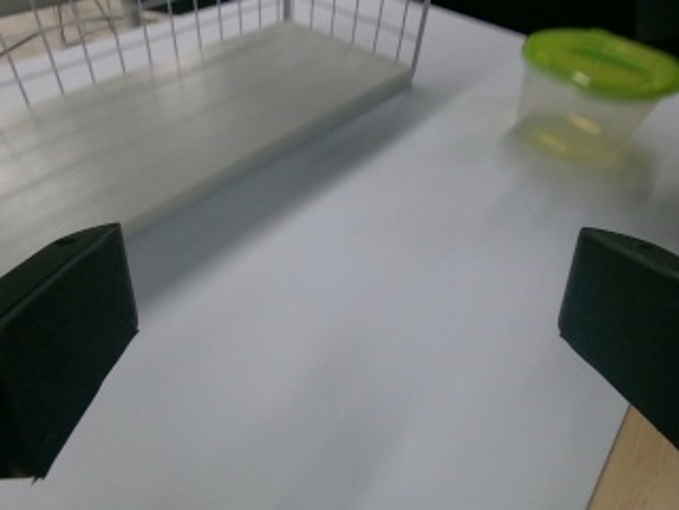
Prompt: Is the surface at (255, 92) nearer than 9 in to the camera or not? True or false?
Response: False.

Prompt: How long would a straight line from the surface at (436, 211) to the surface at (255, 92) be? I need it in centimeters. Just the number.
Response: 16.6

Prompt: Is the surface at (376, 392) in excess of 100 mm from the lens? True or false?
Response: True.

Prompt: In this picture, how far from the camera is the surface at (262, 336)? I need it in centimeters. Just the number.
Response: 21.6

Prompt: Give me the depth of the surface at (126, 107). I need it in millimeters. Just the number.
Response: 317

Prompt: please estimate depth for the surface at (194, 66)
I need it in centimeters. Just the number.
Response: 37.1

